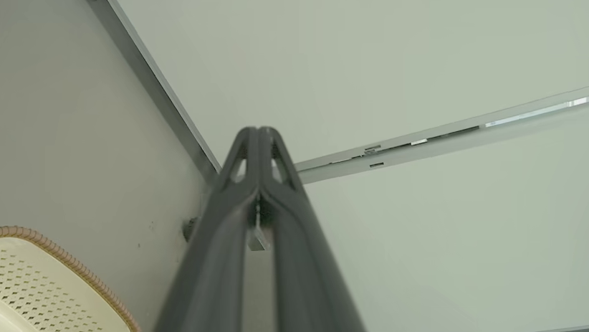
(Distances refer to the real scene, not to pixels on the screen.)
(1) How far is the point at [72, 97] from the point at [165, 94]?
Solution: About 29.8cm.
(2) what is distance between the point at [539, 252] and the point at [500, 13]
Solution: About 76.3cm.
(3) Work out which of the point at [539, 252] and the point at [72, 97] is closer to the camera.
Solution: The point at [72, 97].
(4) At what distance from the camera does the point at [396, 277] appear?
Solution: About 124.8cm.
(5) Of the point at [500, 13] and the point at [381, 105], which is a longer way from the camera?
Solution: The point at [381, 105].
